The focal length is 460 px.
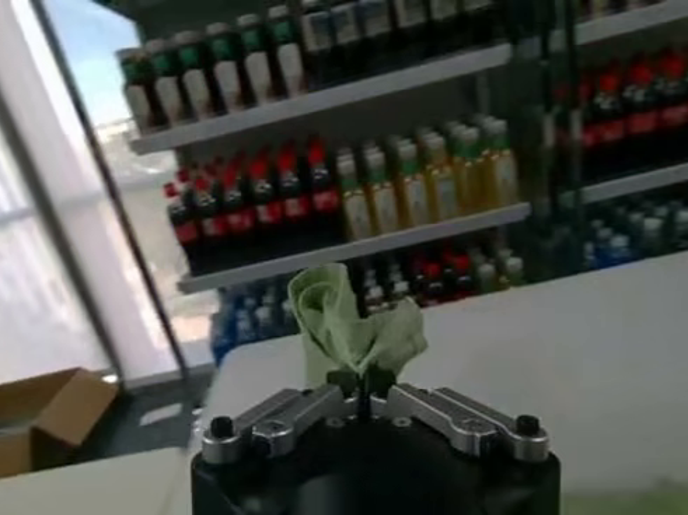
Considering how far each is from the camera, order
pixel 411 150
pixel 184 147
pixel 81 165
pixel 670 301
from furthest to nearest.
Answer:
pixel 81 165 → pixel 184 147 → pixel 411 150 → pixel 670 301

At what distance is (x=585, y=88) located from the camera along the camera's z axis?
1088mm

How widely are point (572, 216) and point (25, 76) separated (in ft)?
5.76

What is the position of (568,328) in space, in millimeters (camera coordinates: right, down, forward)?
(249, 79, 519)

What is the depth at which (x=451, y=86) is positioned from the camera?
1.32 m

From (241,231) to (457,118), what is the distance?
702 millimetres

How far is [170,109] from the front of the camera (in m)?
1.06

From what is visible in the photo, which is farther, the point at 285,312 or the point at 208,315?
the point at 208,315

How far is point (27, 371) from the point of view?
195.7 cm

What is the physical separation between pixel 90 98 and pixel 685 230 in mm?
1769

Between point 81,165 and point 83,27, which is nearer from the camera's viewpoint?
point 83,27

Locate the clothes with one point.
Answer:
(352, 326)

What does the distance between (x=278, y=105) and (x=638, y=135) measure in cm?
83.4

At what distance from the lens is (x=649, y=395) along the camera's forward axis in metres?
0.41

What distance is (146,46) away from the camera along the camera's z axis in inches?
40.12

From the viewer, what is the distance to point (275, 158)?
120.0 cm

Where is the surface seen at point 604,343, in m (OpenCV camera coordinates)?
(0.269, 0.089, 0.482)

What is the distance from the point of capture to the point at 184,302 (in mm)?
1721
